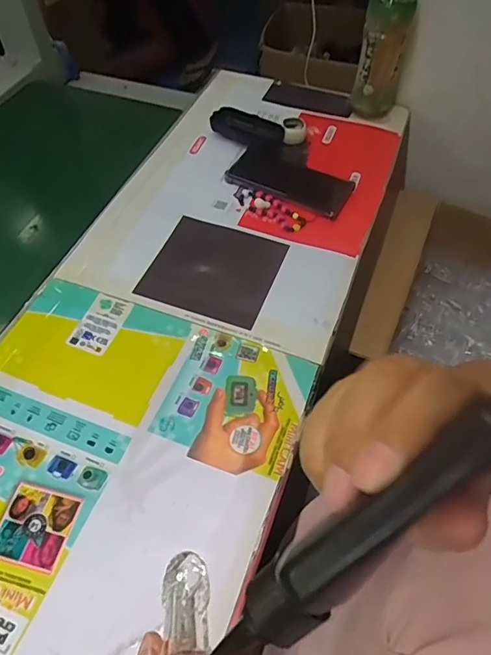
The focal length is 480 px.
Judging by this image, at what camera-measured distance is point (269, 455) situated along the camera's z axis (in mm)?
451

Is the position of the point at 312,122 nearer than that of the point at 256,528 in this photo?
No

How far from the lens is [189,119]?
716 millimetres

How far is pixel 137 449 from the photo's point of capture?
0.45 meters

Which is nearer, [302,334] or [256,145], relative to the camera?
[302,334]

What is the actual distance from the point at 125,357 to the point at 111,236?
0.578ft

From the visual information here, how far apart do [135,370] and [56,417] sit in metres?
0.09

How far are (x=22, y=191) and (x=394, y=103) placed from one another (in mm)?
655

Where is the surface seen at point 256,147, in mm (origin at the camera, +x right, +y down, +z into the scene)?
(15, -255, 690)

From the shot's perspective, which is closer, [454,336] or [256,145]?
[256,145]

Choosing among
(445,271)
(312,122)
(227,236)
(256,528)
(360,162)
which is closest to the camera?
(256,528)

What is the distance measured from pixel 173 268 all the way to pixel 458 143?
0.48 meters

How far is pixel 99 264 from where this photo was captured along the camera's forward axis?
594mm

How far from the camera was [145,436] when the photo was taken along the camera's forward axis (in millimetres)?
460

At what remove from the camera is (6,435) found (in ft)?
1.50

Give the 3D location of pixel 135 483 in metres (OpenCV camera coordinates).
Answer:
(-0.099, 0.140, 0.437)

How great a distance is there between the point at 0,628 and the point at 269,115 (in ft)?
2.30

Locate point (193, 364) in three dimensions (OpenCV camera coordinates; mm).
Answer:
(-55, 39, 506)

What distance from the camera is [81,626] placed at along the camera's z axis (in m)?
0.37

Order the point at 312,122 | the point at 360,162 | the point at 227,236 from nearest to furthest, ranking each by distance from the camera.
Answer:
1. the point at 227,236
2. the point at 360,162
3. the point at 312,122

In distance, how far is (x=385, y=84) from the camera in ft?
2.40

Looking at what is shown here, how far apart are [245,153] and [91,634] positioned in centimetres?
58.6

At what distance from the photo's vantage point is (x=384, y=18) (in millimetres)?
609
